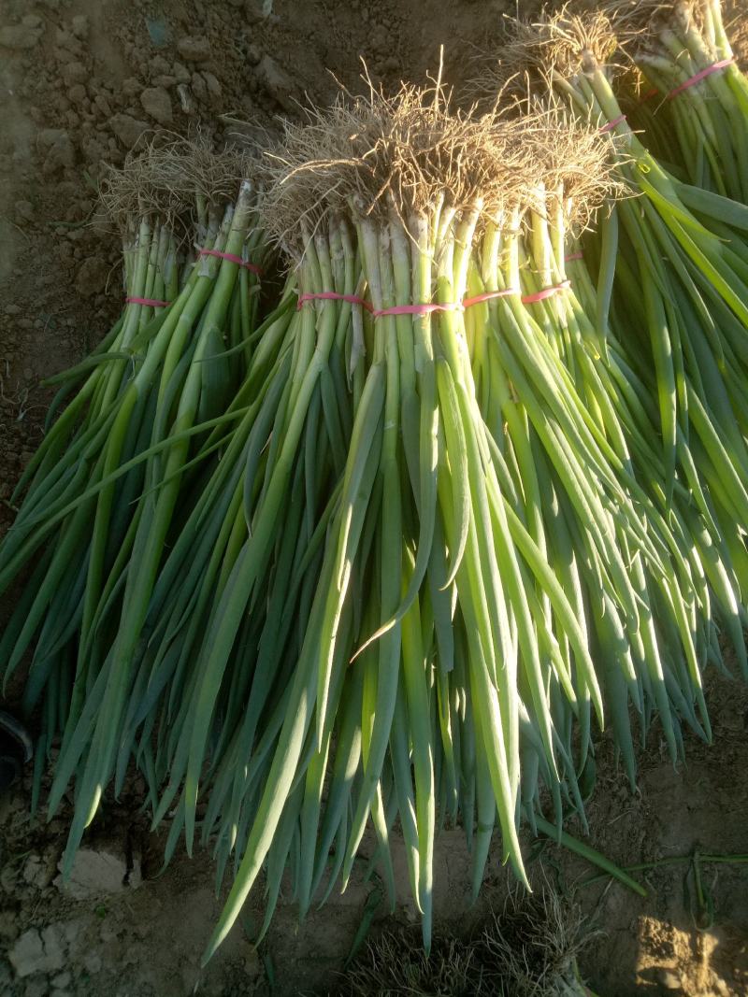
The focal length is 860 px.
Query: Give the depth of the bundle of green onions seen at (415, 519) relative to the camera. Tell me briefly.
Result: Roughly 0.589 m.
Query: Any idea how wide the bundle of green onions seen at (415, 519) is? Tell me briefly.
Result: My estimate is 0.334 m.
